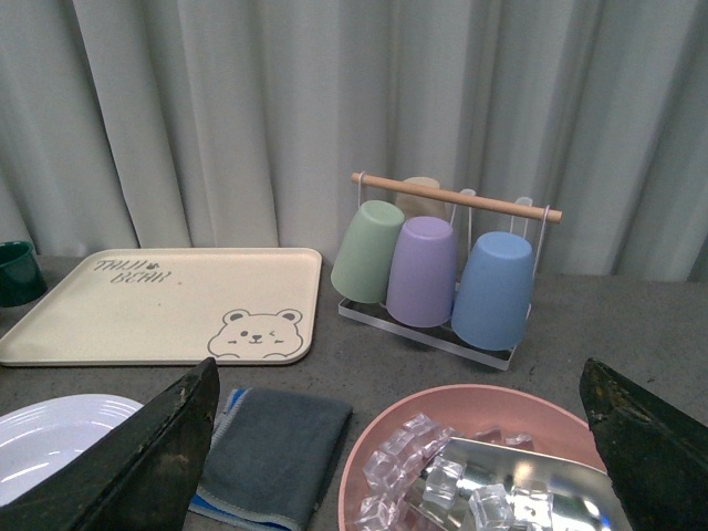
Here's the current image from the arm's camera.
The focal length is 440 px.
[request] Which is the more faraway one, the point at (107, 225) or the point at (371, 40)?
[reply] the point at (107, 225)
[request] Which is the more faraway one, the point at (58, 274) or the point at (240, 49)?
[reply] the point at (58, 274)
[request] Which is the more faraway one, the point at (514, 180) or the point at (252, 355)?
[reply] the point at (514, 180)
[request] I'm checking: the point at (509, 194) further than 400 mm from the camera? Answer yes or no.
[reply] yes
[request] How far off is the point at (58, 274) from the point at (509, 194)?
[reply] approximately 705 mm
